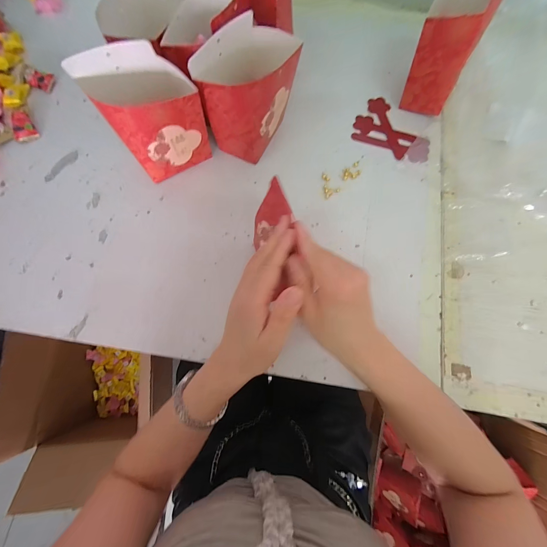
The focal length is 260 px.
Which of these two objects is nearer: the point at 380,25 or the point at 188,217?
the point at 188,217

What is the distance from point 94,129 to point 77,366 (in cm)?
80.1

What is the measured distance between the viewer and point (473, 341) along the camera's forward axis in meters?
0.348

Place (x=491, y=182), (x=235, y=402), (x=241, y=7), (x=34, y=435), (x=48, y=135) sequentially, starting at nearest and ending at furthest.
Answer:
1. (x=241, y=7)
2. (x=491, y=182)
3. (x=48, y=135)
4. (x=235, y=402)
5. (x=34, y=435)

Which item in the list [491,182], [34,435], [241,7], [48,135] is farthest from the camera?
[34,435]

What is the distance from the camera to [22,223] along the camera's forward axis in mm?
389

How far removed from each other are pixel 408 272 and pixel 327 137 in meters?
0.258

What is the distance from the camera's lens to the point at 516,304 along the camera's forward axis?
0.361 meters

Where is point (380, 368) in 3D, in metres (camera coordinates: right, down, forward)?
(0.099, 0.089, 0.239)

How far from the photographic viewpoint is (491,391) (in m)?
0.332

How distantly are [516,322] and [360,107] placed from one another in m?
0.411

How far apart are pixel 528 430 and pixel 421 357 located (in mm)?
576

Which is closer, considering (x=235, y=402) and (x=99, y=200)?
(x=99, y=200)

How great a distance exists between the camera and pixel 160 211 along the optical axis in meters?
0.398

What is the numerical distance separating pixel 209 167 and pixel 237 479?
465 millimetres

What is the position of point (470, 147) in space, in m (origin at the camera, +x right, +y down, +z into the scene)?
(0.314, -0.202, 0.409)

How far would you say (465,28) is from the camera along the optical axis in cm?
32.5

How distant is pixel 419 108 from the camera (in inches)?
16.85

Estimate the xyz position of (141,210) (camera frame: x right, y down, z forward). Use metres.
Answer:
(-0.205, -0.098, 0.397)

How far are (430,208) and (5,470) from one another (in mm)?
1541

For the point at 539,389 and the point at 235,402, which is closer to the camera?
the point at 539,389

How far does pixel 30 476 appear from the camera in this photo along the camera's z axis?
27.26 inches

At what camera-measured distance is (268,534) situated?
0.718 feet
